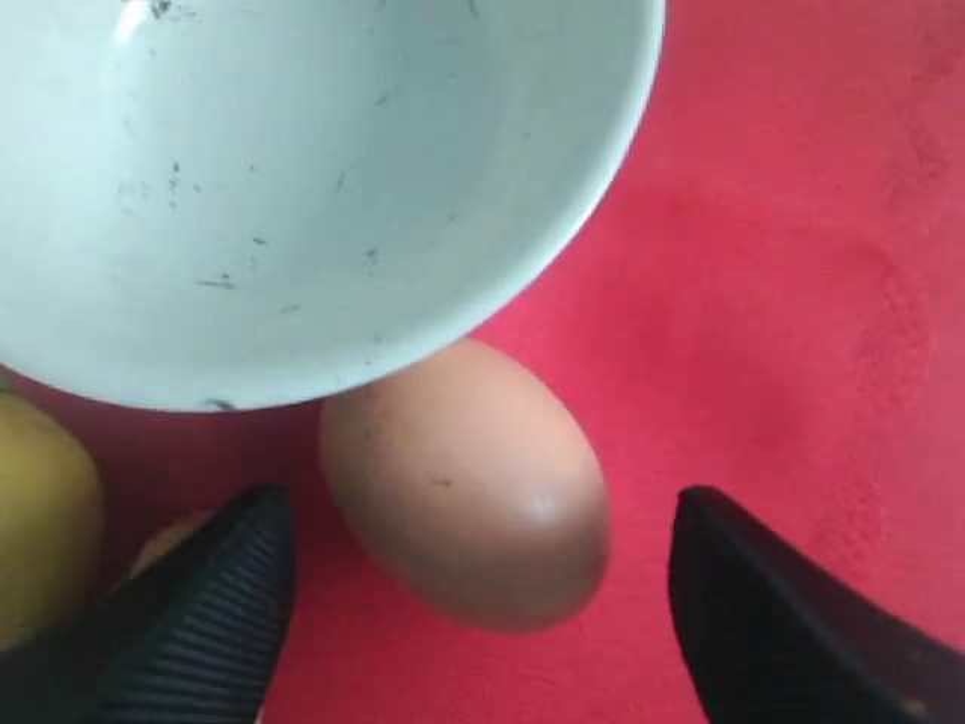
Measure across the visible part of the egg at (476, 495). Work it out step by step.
Physical size ≈ 4.0 cm
Endpoints: (364, 545), (590, 446)
Size in pixels = √((590 − 364)² + (545 − 446)²) = 247 px
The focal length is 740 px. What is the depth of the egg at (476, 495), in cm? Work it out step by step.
Depth = focal length × physical size ÷ size in pixels = 740 × 4.0 ÷ 247 = 12.0 cm
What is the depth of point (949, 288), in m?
0.15
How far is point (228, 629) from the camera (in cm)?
9.4
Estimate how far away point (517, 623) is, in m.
0.12
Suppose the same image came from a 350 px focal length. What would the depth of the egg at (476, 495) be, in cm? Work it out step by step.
Depth = focal length × physical size ÷ size in pixels = 350 × 4.0 ÷ 247 = 5.7 cm
